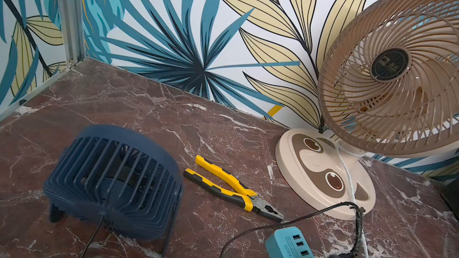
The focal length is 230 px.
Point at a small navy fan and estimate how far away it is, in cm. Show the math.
Pixel: (113, 183)
Edges: (56, 165), (180, 203)
Size in pixels = sqrt((180 - 56)**2 + (203 - 165)**2) = 130 px
Physical size ~ 12.9 cm
Distance from the camera = focal length * physical size / size in pixels = 230 * 12.9 / 130 = 22.8 cm
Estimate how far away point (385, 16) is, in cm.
35.2
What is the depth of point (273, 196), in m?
0.415
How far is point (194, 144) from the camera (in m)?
0.448
